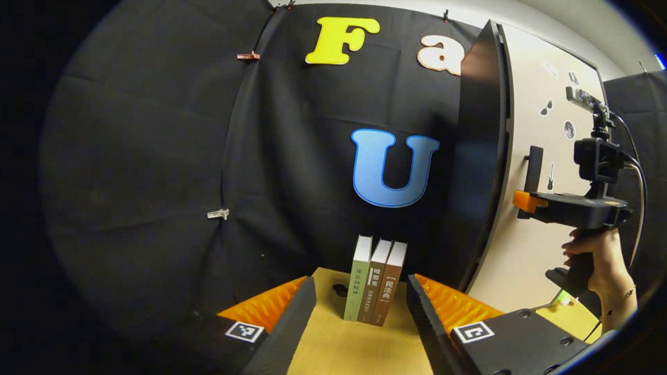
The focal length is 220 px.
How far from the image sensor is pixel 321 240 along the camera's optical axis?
0.89 m

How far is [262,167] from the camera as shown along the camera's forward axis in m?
0.86

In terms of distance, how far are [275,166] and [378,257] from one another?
565 millimetres

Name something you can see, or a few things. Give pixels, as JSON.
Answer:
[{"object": "bench", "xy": [356, 371]}]

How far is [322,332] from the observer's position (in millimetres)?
488

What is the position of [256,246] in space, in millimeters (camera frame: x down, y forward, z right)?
(300, 912, -350)

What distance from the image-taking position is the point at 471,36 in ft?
2.24

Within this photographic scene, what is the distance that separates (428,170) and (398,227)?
28.8 cm

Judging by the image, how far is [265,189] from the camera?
34.73 inches

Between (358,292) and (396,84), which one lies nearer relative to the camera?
(358,292)

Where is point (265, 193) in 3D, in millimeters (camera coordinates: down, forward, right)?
(31, 885, -286)

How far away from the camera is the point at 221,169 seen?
0.80 m

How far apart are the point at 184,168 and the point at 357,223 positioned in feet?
2.26

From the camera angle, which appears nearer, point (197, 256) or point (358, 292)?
point (358, 292)

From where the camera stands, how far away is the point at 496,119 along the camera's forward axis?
333 millimetres

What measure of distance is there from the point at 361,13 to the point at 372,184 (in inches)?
37.10

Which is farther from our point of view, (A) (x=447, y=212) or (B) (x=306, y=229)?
(B) (x=306, y=229)

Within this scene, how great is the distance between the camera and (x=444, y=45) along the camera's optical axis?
2.320ft
